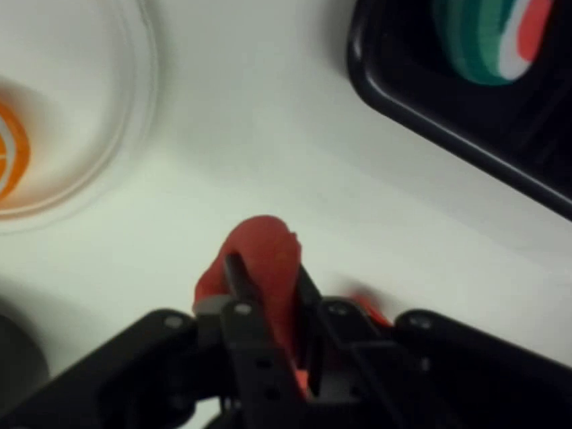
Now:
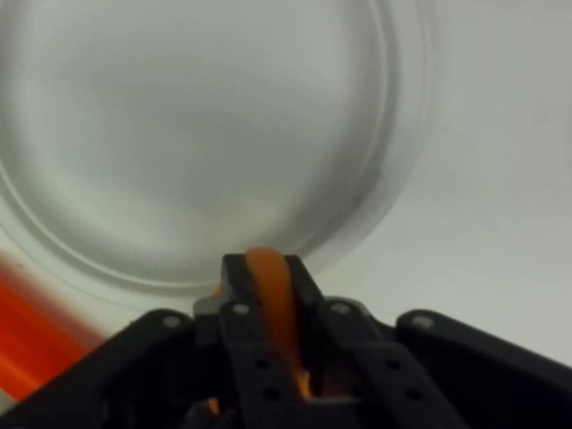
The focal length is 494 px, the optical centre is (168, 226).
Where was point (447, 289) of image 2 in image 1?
[174, 236]
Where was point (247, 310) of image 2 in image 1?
on the gripper
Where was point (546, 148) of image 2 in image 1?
[237, 146]
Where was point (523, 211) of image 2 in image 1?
[223, 187]
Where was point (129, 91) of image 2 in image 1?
out of view
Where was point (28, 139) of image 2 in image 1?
out of view
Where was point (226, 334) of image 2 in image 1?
on the gripper
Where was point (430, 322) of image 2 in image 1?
on the gripper
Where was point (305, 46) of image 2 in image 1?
[84, 49]
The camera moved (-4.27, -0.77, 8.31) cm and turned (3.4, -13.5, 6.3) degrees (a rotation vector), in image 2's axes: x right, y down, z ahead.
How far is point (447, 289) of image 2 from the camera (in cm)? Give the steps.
Same point in image 1: (174, 236)
Lens distortion: small
With the camera's turn undone = (174, 236) rotated by (-3.4, 13.5, -6.3) degrees = (296, 259)
Shift in x = 296 - 447 = -151 px
Pixels from centre = 296 - 168 = 128 px
Depth = (focal length * move right - pixels from centre * move ahead) / shift = (494 * (-4.27) - 128 * 8.31) / (-151) = (-2109.38 - 1063.68) / (-151) = -3173.06 / (-151) = 21.0 cm
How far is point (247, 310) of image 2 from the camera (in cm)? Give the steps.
Same point in image 1: it moves with the camera, so can't triangulate
Depth by eye: about 12.7 cm
